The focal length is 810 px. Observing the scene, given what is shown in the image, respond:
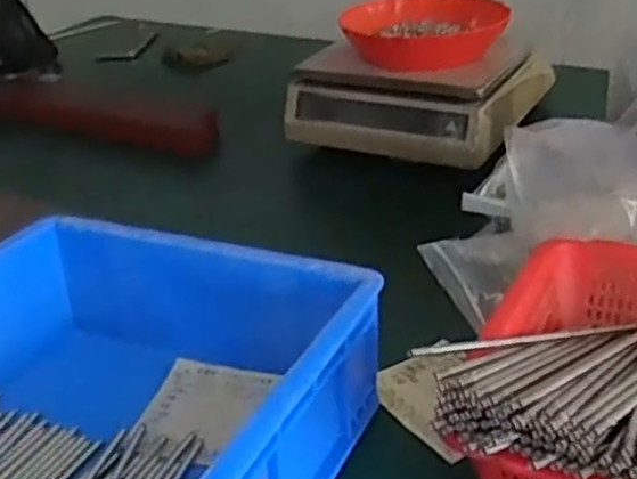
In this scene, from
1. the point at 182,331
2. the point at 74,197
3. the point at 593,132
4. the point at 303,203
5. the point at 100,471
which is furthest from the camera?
the point at 74,197

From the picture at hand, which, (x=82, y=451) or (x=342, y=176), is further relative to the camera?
(x=342, y=176)

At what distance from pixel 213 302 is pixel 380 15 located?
1.775ft

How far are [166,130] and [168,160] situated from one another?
4.2 centimetres

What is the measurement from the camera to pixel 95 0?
238.6cm

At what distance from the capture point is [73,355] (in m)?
0.718

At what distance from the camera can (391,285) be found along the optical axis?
105.9 centimetres

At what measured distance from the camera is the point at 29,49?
1.329m

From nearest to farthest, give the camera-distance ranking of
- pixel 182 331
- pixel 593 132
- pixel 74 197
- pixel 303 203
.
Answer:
pixel 182 331 → pixel 593 132 → pixel 303 203 → pixel 74 197

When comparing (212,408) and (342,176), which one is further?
(342,176)

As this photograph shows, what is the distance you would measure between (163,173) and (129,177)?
5.7 cm

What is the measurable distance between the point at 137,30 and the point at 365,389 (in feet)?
3.676

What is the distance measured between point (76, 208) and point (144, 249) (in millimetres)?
568

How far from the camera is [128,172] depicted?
112.7 cm

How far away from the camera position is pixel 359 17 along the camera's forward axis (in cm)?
99.3

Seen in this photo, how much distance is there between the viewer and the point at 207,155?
1071 mm

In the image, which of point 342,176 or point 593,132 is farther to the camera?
point 342,176

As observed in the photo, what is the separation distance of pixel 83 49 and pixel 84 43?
0.035 metres

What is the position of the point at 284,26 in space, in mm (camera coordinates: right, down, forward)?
(-95, -593, 2259)

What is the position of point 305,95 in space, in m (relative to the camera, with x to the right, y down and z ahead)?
(-0.015, -0.171, 0.963)

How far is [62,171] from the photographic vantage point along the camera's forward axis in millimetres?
1161

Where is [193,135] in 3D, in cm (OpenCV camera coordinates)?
(-16.4, -13.6, 106.5)

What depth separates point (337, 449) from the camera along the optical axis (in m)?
0.545
